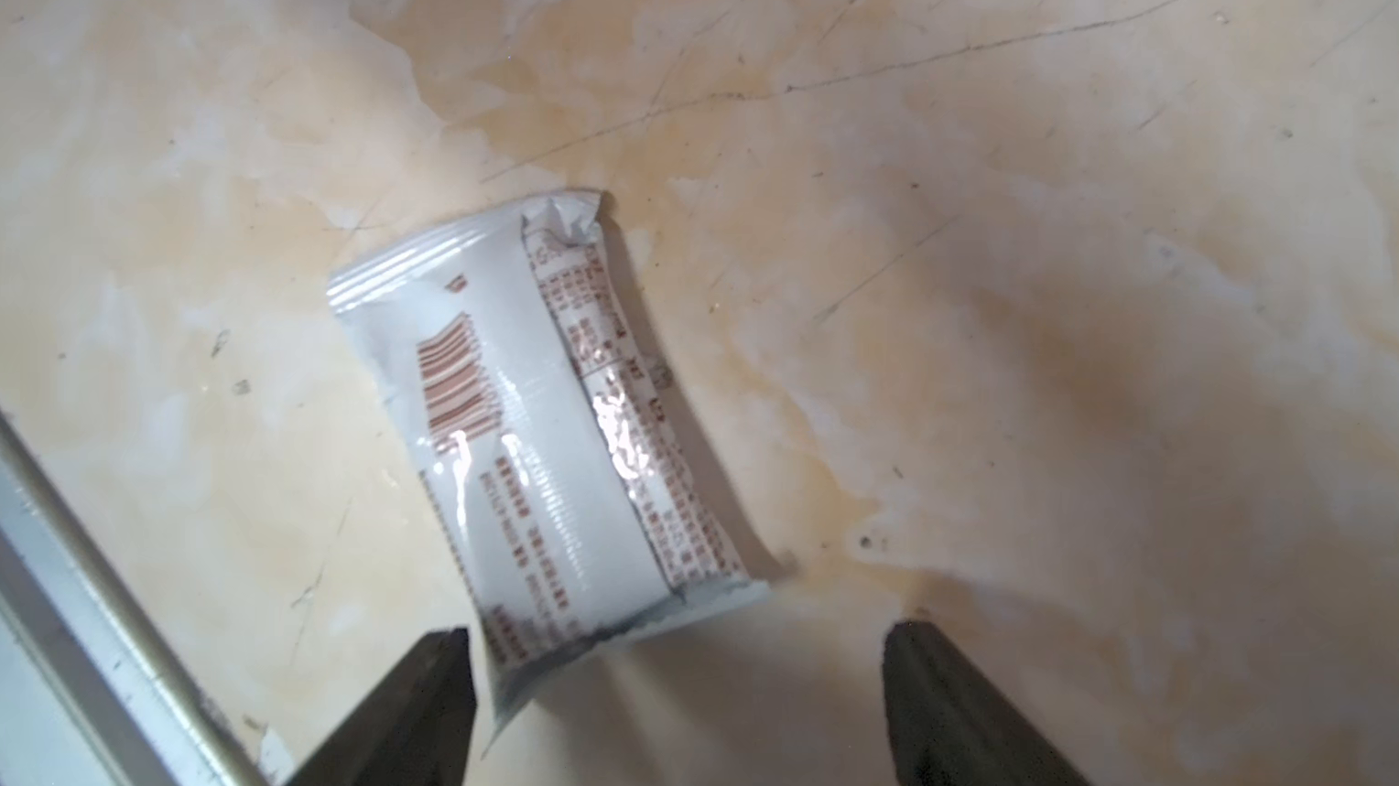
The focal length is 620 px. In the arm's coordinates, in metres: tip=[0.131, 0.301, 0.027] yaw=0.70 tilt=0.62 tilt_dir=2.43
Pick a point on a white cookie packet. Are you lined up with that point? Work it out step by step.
White cookie packet: pixel (484, 322)
Spot straight below the gripper: (685, 635)
Error right in the picture ≈ -0.033 m
Error up in the picture ≈ 0.053 m
Picture right, in the arm's axes = (cos(yaw), sin(yaw)) = (cos(0.70), sin(0.70)) = (0.765, 0.644)
Picture up, in the arm's axes = (-sin(yaw), cos(yaw)) = (-0.644, 0.765)
Move = error right * picture right + error up * picture up = -0.033 * (0.765, 0.644) + 0.053 * (-0.644, 0.765) = (-0.059, 0.019) m
New position = tip + move = (0.131, 0.301) + (-0.059, 0.019) = (0.072, 0.320) m
Distance to move = sqrt((-0.059)^2 + 0.019^2) = 0.062 m
Lined up (within 0.02 m)? 0.062 >= 0.02, so no
